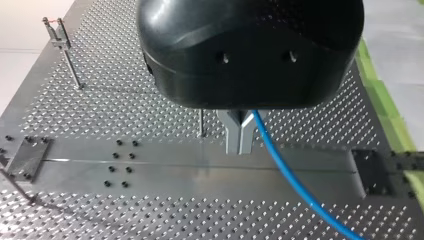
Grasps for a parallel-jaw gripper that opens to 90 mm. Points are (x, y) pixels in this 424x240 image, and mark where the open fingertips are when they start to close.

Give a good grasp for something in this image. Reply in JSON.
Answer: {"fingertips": [[44, 32], [70, 35]]}

